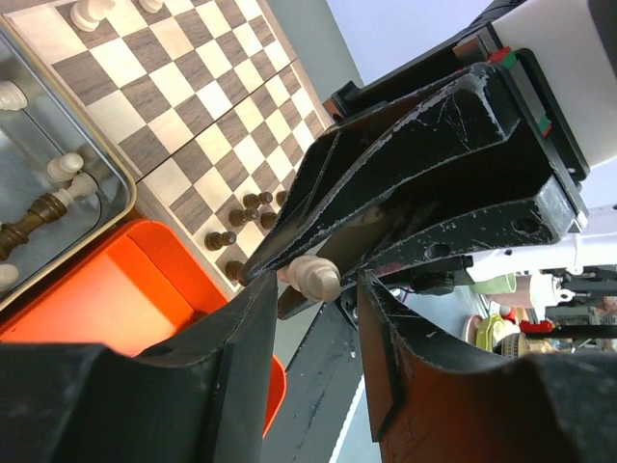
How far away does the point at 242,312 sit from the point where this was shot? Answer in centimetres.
10.0
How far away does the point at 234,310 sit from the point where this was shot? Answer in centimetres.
10.2
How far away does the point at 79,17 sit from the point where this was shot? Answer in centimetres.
25.1
